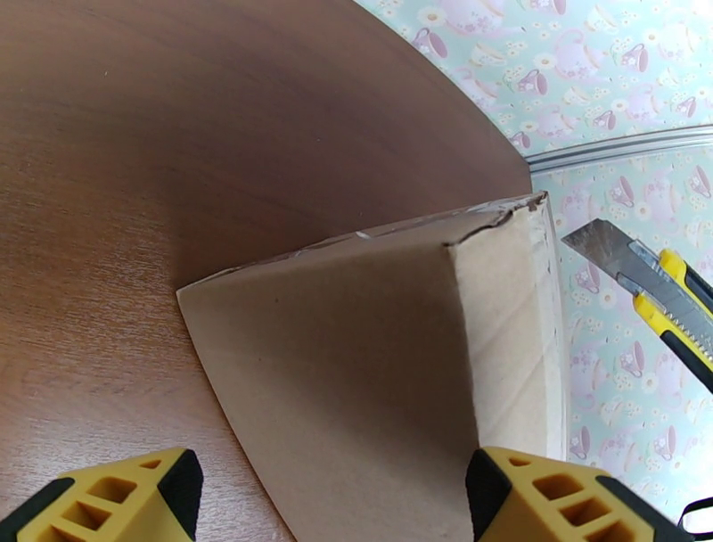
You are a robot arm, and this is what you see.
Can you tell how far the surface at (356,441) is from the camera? 13 cm.
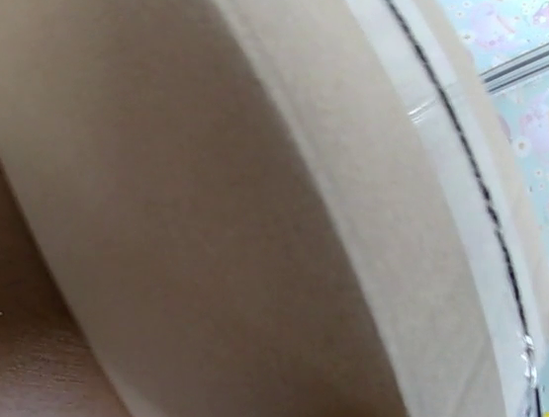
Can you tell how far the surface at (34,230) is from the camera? 17 cm.
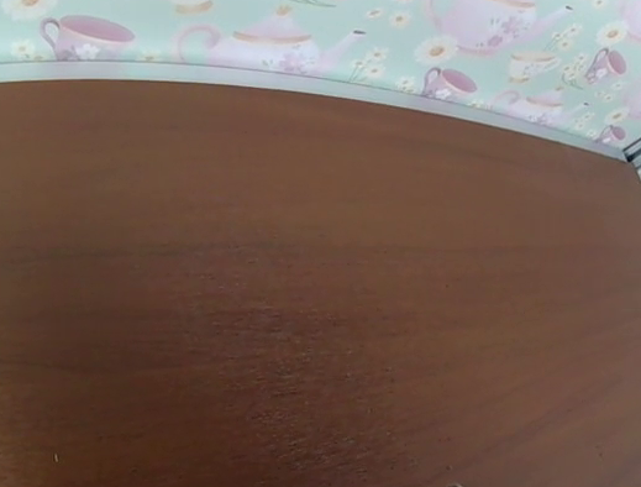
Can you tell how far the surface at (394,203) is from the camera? 36 cm.
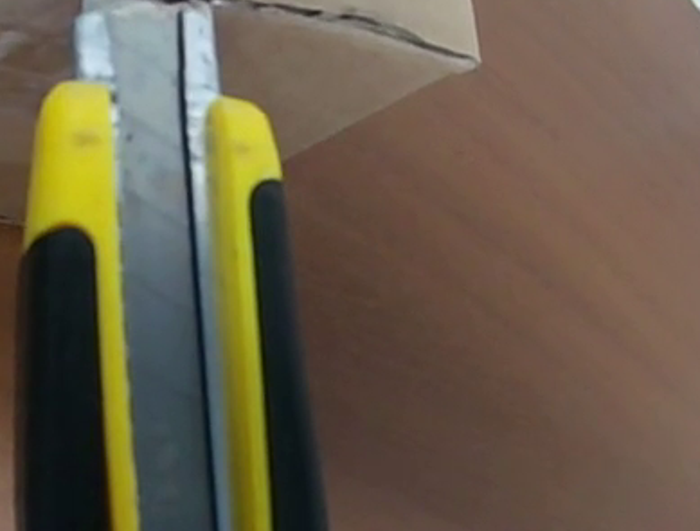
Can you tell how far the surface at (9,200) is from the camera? 20 cm.
